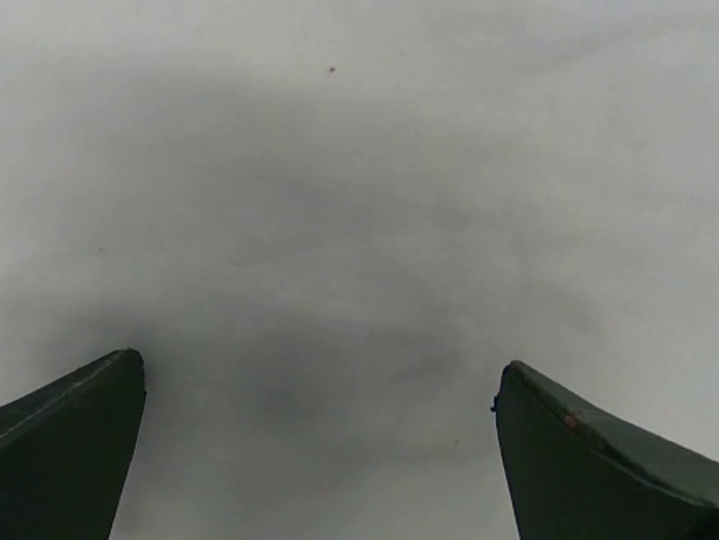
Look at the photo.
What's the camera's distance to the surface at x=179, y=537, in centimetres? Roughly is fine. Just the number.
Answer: 16
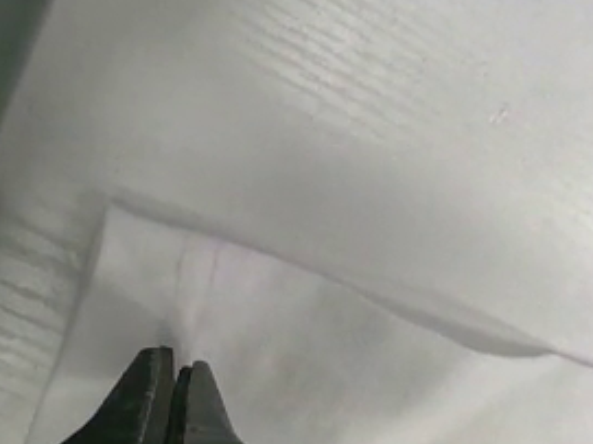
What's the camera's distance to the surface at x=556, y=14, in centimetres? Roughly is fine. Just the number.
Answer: 15
